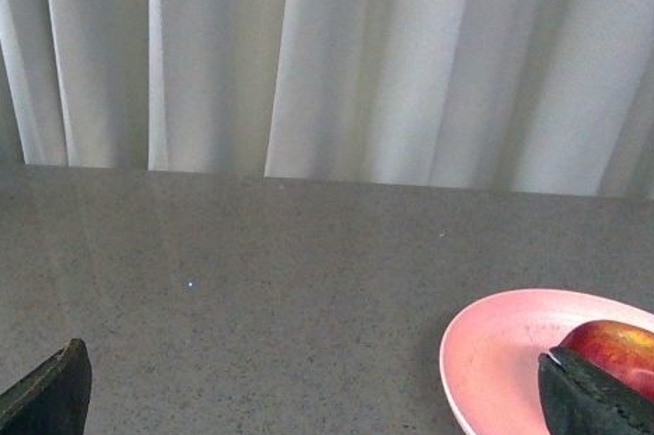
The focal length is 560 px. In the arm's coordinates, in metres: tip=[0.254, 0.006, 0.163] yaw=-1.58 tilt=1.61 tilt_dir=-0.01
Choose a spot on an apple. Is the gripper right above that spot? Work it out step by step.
Apple: at (640, 357)
Going straight down, the gripper lands: below the picture
Error right in the picture: about 0.236 m
Error up in the picture: about 0.195 m
Picture right, in the arm's axes = (cos(yaw), sin(yaw)) = (cos(-1.58), sin(-1.58)) = (-0.009, -1.000)
Picture up, in the arm's axes = (-sin(yaw), cos(yaw)) = (1.000, -0.009)
Move = error right * picture right + error up * picture up = 0.236 * (-0.009, -1.000) + 0.195 * (1.000, -0.009) = (0.193, -0.238) m
Target = tip + move = (0.254, 0.006) + (0.193, -0.238) = (0.447, -0.232) m
Length of the move = sqrt(0.193^2 + (-0.238)^2) = 0.306 m
Lined up (within 0.02 m)? 0.306 >= 0.02, so no
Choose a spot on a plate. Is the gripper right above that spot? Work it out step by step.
Plate: at (497, 336)
Going straight down, the gripper lands: below the picture
Error right in the picture: about 0.194 m
Error up in the picture: about 0.291 m
Picture right, in the arm's axes = (cos(yaw), sin(yaw)) = (cos(-1.58), sin(-1.58)) = (-0.009, -1.000)
Picture up, in the arm's axes = (-sin(yaw), cos(yaw)) = (1.000, -0.009)
Move = error right * picture right + error up * picture up = 0.194 * (-0.009, -1.000) + 0.291 * (1.000, -0.009) = (0.289, -0.197) m
Target = tip + move = (0.254, 0.006) + (0.289, -0.197) = (0.543, -0.191) m
Length of the move = sqrt(0.289^2 + (-0.197)^2) = 0.350 m
Lined up (within 0.02 m)? 0.350 >= 0.02, so no
